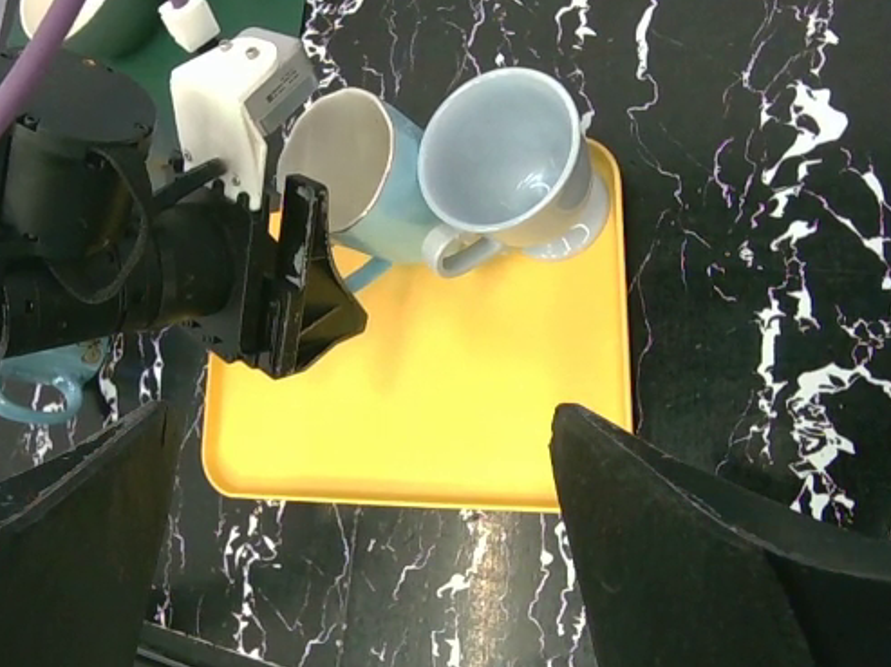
the yellow tray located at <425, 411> depth value	448 mm
end effector tip to the grey-blue mug located at <353, 143> distance	268 mm
the yellow tray lateral displacement from the fingertips	right 37 mm
